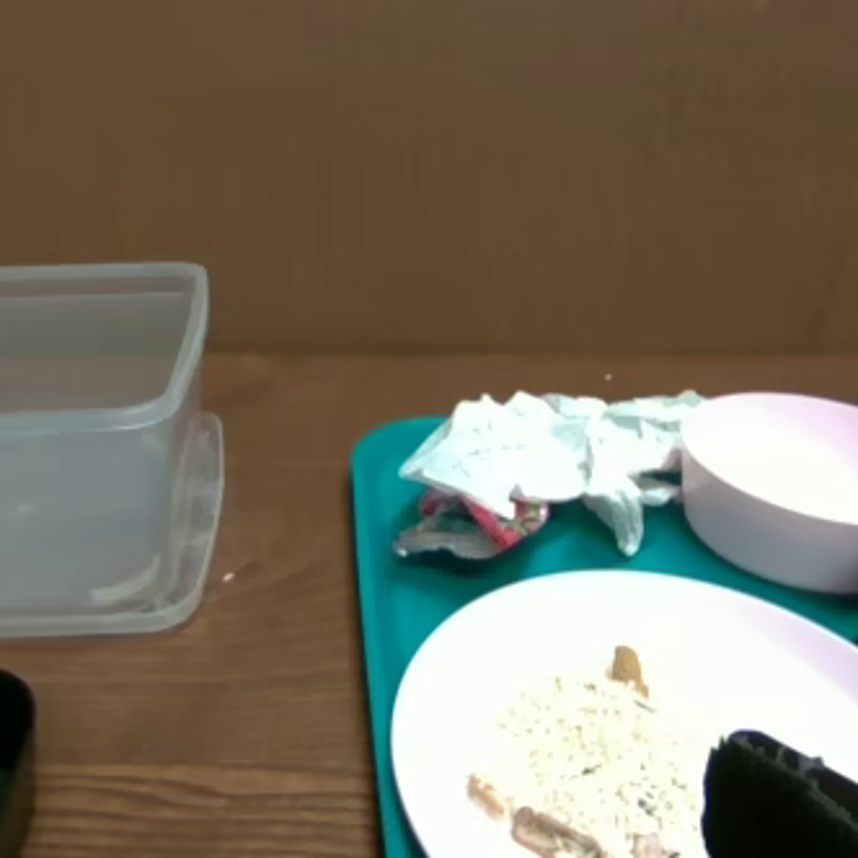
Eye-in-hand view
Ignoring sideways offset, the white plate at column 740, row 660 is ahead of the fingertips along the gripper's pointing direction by 0.180 m.
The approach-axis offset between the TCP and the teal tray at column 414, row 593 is 0.240 m.
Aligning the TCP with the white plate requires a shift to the right.
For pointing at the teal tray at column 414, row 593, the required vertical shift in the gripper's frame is down.
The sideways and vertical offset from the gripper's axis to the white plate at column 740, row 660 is 0.162 m to the right and 0.131 m down.
